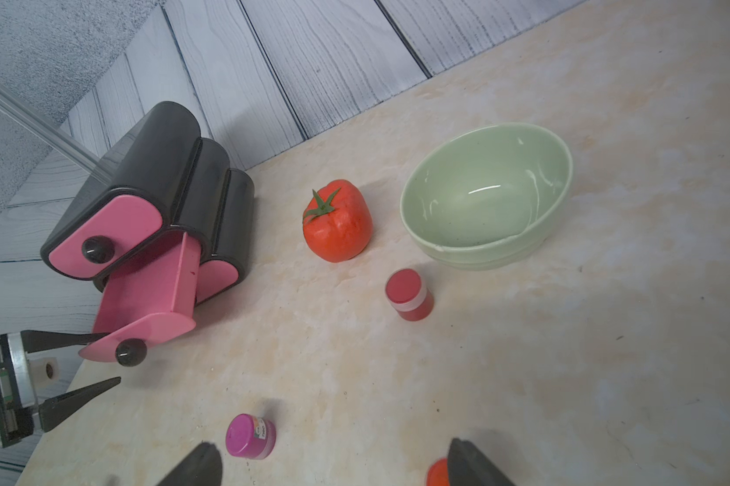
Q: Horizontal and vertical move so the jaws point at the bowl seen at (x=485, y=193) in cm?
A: You'd go 12.8 cm right and 3.5 cm up.
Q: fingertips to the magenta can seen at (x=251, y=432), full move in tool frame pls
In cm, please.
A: Using the gripper's own axes, the move from the fingertips to the magenta can seen at (x=251, y=432) is 7.3 cm left, 13.6 cm down and 10.8 cm forward.
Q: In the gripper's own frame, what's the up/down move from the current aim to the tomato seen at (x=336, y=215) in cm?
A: Nudge it 1.0 cm up.
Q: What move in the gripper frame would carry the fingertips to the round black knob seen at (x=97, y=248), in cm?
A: It's 27.2 cm left, 3.2 cm down and 24.7 cm forward.
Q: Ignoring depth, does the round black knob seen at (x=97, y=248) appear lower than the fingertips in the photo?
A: No.
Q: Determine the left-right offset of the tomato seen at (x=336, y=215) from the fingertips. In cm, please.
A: It's 0.1 cm left.
